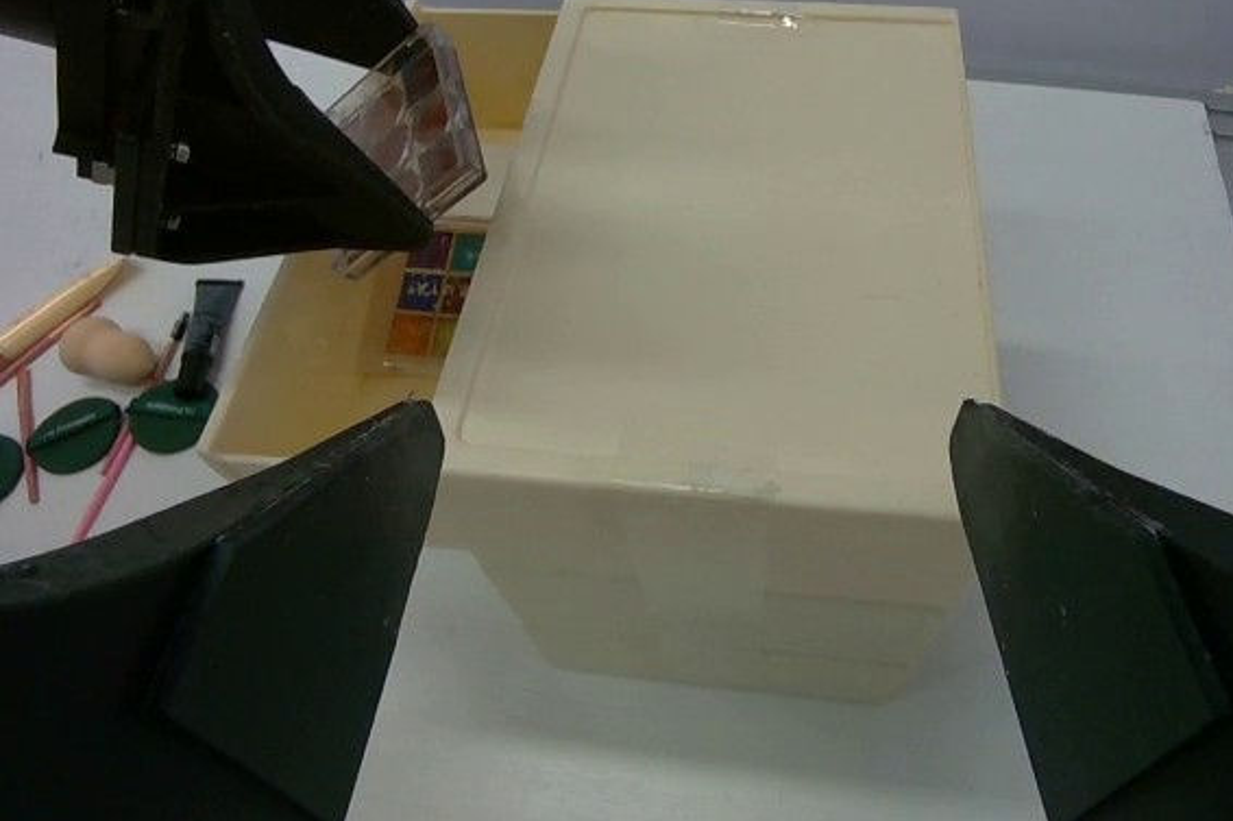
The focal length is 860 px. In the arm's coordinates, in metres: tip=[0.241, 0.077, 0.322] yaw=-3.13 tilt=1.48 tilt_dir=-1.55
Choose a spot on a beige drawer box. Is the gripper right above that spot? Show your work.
Beige drawer box: at (724, 340)
Going straight down, the gripper lands at: (717, 734)
Error right in the image ~ 0.006 m
Error up in the image ~ 0.075 m
Image right, in the arm's axes = (cos(yaw), sin(yaw)) = (cos(-3.13), sin(-3.13)) = (-1.000, -0.012)
Image up, in the arm's axes = (-sin(yaw), cos(yaw)) = (0.012, -1.000)
Move = error right * image right + error up * image up = 0.006 * (-1.000, -0.012) + 0.075 * (0.012, -1.000) = (-0.005, -0.075) m
New position = tip + move = (0.241, 0.077) + (-0.005, -0.075) = (0.236, 0.002) m
Length of the move = sqrt((-0.005)**2 + (-0.075)**2) = 0.075 m
Lined up (within 0.02 m)? 0.075 >= 0.02, so no
